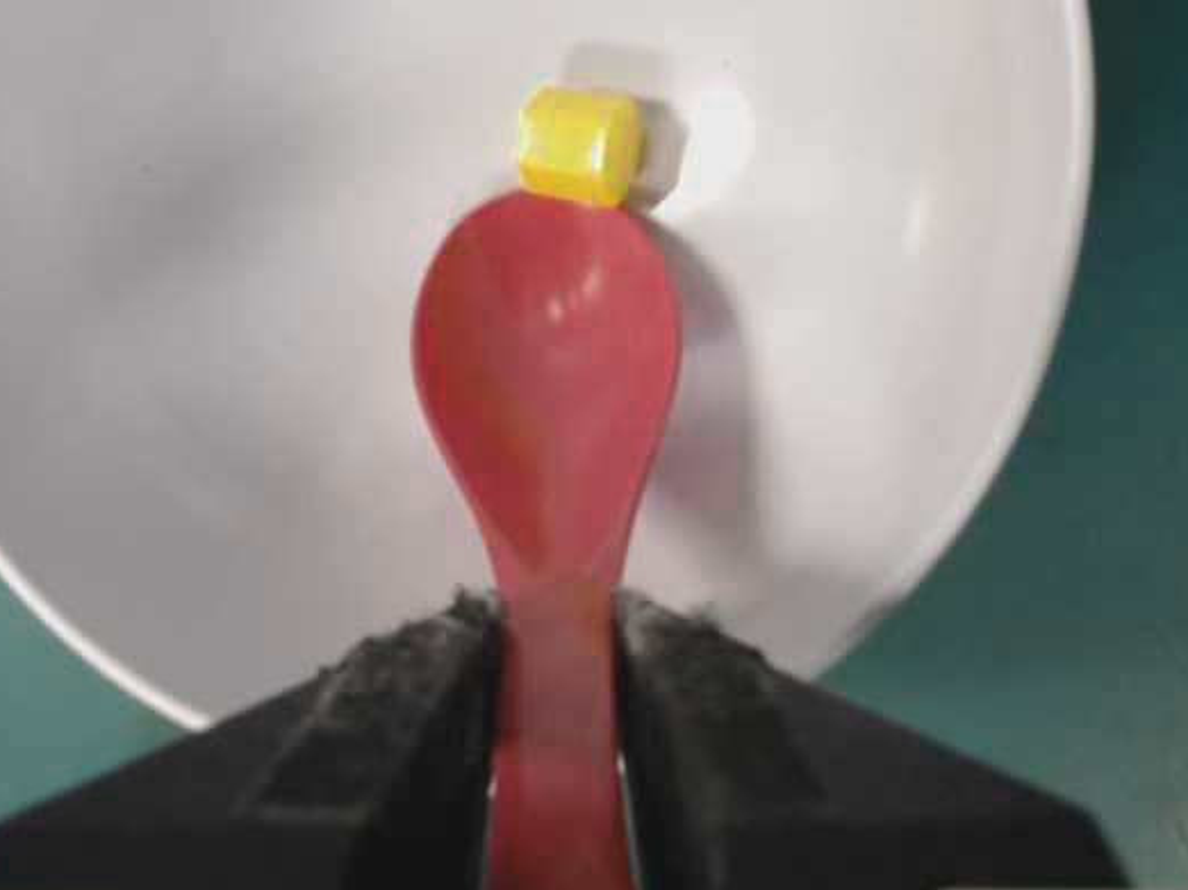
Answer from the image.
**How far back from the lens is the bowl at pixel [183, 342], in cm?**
21.6 centimetres

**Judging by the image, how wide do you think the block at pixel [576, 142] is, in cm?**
1.9 centimetres

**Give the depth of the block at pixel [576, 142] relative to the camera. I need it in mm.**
201 millimetres

